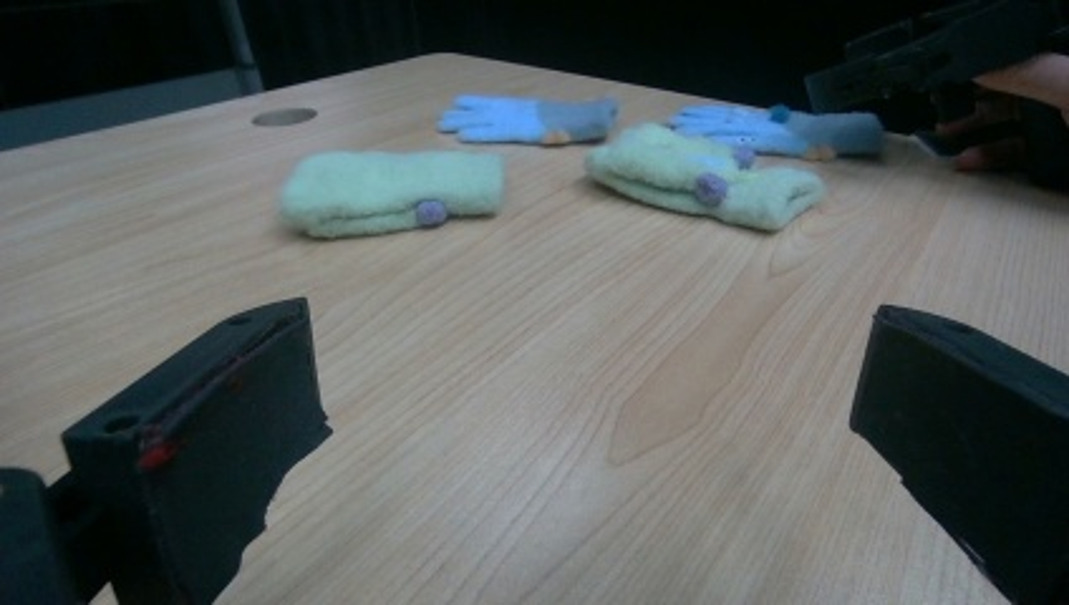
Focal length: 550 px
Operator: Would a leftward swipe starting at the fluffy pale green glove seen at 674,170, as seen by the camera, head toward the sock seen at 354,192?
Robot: yes
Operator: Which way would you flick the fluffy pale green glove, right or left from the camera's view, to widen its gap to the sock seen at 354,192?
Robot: right
